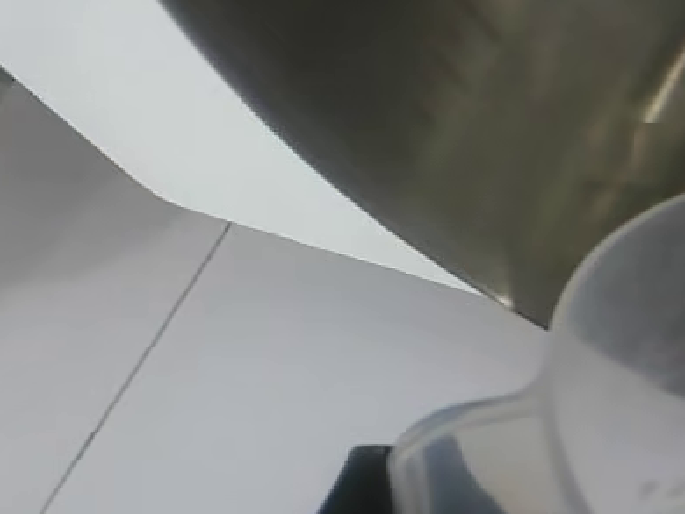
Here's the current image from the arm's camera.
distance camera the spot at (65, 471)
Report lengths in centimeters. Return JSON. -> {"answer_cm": 62.4}
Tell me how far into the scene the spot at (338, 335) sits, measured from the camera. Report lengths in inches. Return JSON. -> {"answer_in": 23.8}
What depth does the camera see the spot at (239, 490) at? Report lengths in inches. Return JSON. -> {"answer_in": 22.8}
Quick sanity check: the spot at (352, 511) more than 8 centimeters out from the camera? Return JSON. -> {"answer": true}
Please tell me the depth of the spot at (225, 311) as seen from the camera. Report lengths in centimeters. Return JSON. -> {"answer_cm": 64.2}
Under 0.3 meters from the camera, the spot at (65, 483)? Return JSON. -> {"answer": false}
